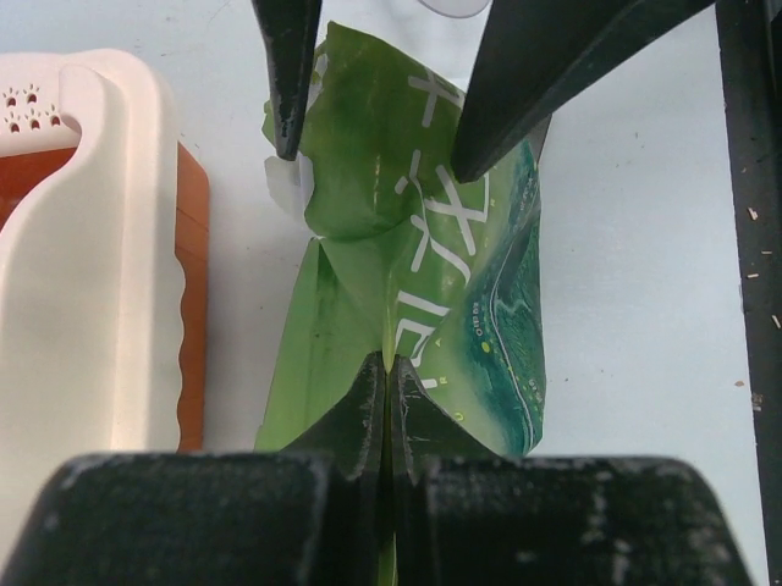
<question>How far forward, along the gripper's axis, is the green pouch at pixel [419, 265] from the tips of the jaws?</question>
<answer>0.032 m</answer>
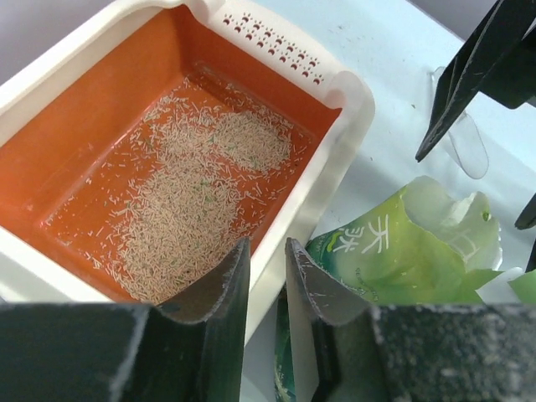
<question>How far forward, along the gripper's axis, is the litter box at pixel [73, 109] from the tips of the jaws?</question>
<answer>0.199 m</answer>
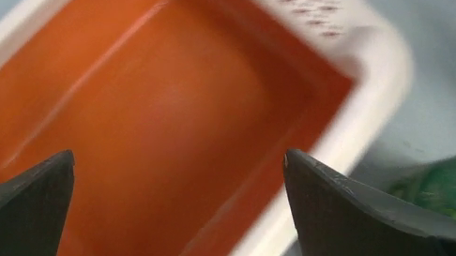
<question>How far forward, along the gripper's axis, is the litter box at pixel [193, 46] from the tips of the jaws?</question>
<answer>0.239 m</answer>
